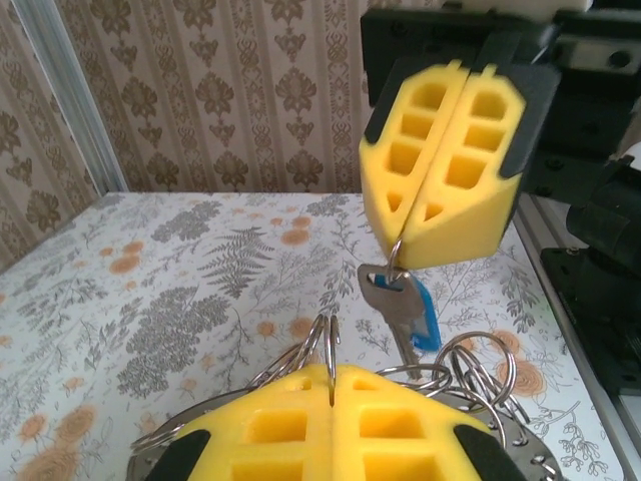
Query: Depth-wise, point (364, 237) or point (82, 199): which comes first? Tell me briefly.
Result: The nearer one is point (364, 237).
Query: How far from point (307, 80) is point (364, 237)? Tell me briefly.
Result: They're about 274 mm apart.
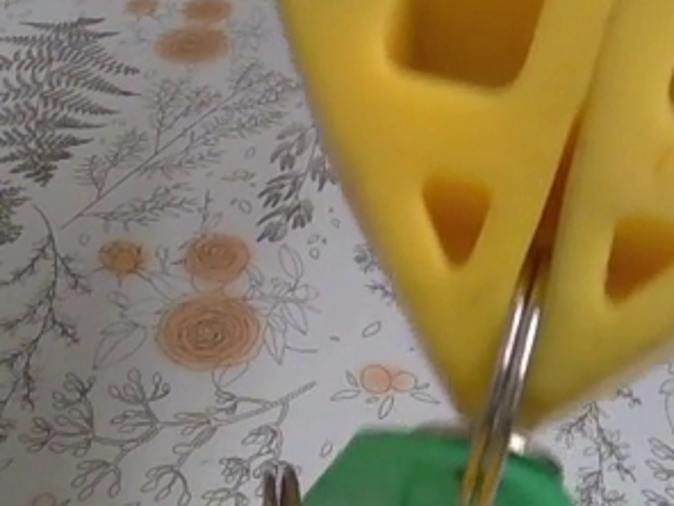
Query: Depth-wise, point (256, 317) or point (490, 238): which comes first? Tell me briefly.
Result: The nearer one is point (490, 238).
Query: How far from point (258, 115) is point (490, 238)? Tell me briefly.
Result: They're about 386 mm apart.
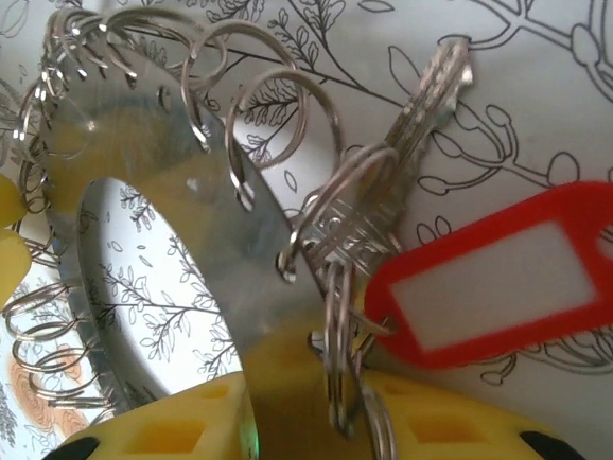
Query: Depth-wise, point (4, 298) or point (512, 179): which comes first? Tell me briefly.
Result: The nearer one is point (512, 179).
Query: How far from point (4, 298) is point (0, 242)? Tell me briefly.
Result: They're about 19 mm apart.
